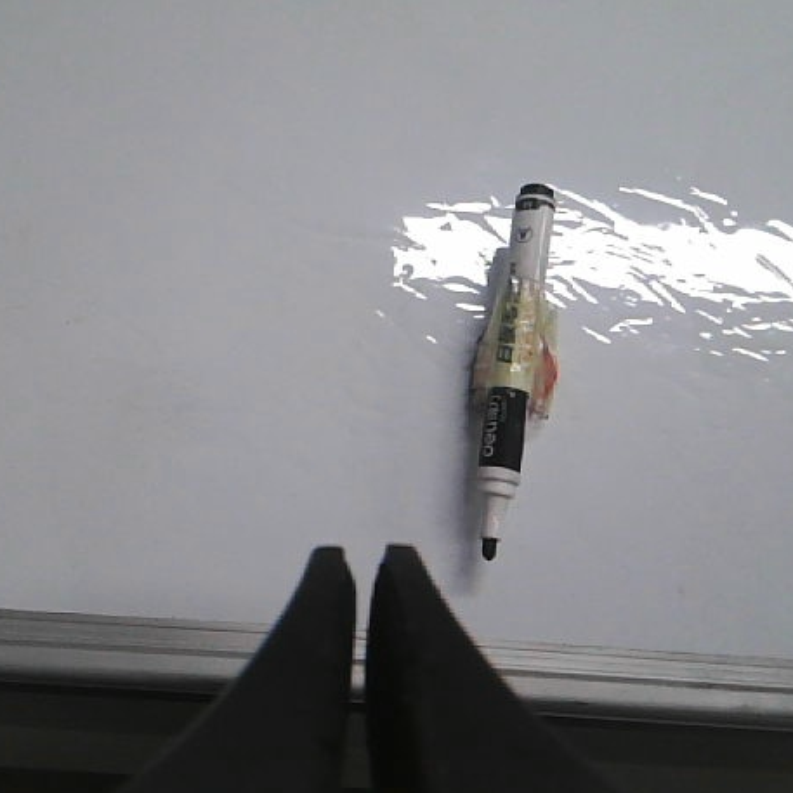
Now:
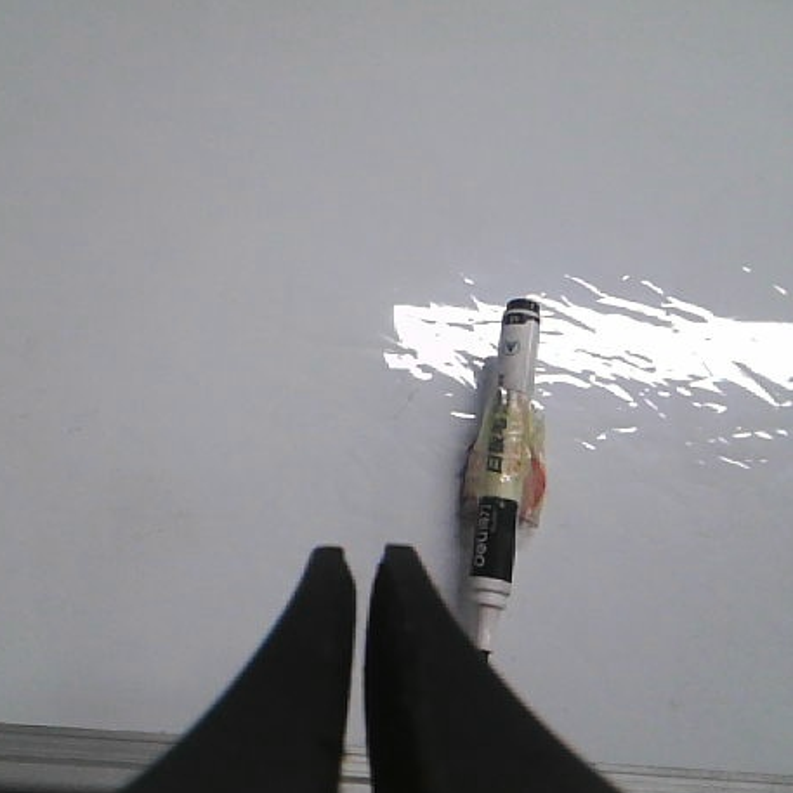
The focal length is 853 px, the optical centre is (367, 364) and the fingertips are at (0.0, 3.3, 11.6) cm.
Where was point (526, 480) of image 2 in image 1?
[537, 371]
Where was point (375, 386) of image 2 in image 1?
[381, 277]
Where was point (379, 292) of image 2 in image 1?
[384, 182]
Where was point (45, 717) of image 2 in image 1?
[53, 603]
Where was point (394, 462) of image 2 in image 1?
[401, 354]
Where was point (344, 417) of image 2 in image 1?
[349, 309]
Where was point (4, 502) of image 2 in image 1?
[3, 393]
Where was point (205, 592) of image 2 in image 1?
[213, 483]
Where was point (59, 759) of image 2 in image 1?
[69, 643]
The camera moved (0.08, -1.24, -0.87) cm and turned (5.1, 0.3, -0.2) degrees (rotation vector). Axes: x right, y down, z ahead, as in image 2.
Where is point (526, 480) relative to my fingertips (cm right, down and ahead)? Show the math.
Same point in image 1: (537, 371)
Lens distortion: small
Without the rotation = (537, 371) rotated by (-5.1, -0.3, 0.2) degrees = (533, 448)
Disparity in y = 448 - 480 = -32 px
Pixels from centre = 448 - 364 = 84 px
Depth = (focal length × move down - pixels from centre × move ahead) / disparity = (853 × (-1.24) - 84 × (-0.87)) / (-32) = (-1057.72 - (-73.08)) / (-32) = -984.64 / (-32) = 30.8 cm
Right of the camera = (x - centre x) × depth / focal length = (526 - 367) × 30.8 / 853 = 5.7 cm
Down from the camera = (y - centre y) × depth / focal length = (480 - 364) × 30.8 / 853 = 4.2 cm
Offset = (right, down, depth) - fingertips = (5.7, 4.2, 30.8) - (0.0, 3.3, 11.6) = (5.7, 0.9, 19.2) cm
Between the fingers? no
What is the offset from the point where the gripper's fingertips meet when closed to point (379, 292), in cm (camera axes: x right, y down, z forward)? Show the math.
Same point in image 1: (384, 182)
Lens distortion: small
Without the rotation = (384, 182) rotated by (-5.1, -0.3, 0.2) degrees = (380, 260)
Disparity in y = 260 - 292 = -32 px
Pixels from centre = 260 - 364 = -104 px
Depth = (focal length × move down - pixels from centre × move ahead) / disparity = (853 × (-1.24) - (-104) × (-0.87)) / (-32) = (-1057.72 - 90.48) / (-32) = -1148.2 / (-32) = 35.9 cm
Right of the camera = (x - centre x) × depth / focal length = (379 - 367) × 35.9 / 853 = 0.5 cm
Down from the camera = (y - centre y) × depth / focal length = (292 - 364) × 35.9 / 853 = -3.0 cm
Offset = (right, down, depth) - fingertips = (0.5, -3.0, 35.9) - (0.0, 3.3, 11.6) = (0.5, -6.3, 24.3) cm
Between the fingers? no
